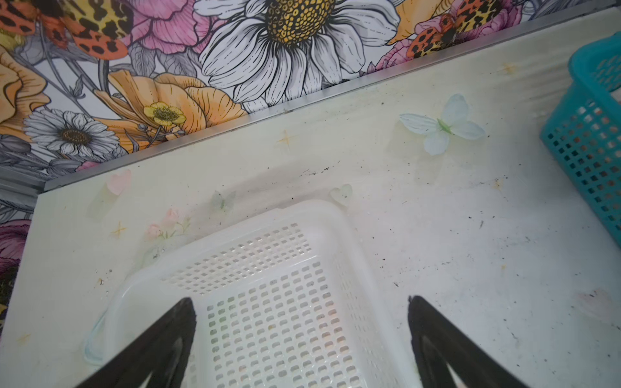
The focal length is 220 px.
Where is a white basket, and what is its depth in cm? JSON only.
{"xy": [294, 325], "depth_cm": 28.2}
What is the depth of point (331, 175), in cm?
34.5
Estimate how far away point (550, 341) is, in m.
0.234
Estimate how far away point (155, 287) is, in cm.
24.5
